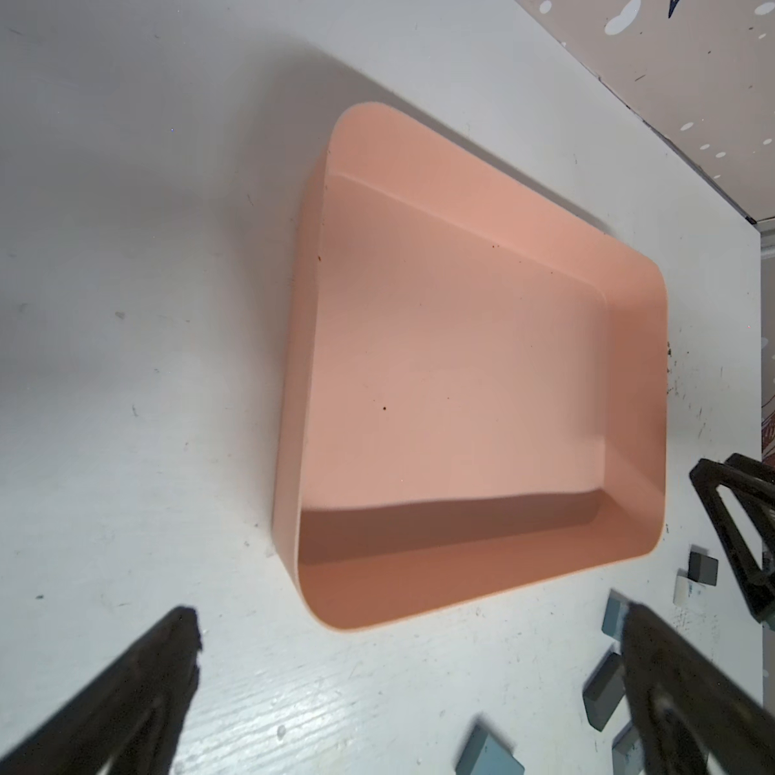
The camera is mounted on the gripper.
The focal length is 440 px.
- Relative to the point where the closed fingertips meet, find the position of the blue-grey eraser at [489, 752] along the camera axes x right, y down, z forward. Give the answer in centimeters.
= (4.5, 14.0, 14.2)
